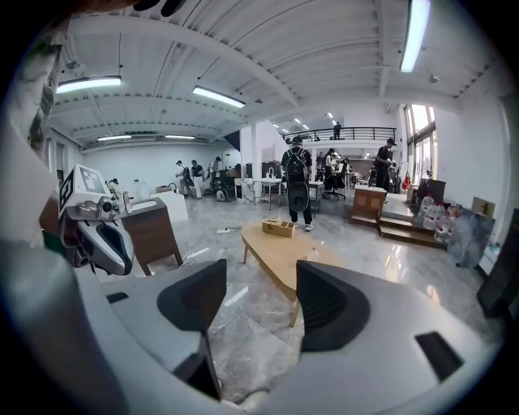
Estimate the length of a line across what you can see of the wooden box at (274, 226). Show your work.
True span ≈ 30.0 cm
Endpoints: (261, 224), (292, 230)
Span in the image = sqrt((292 - 261)^2 + (230 - 224)^2) = 32 px
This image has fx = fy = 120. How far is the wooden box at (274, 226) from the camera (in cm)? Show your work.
Depth = focal length * true span / span in the image = 120 * 30.0 / 32 = 112.5 cm
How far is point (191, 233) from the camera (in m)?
2.044
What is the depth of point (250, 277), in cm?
117.2
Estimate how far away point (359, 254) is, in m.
1.325
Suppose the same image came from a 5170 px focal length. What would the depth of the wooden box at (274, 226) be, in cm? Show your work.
Depth = focal length * true span / span in the image = 5170 * 30.0 / 32 = 4846.9 cm
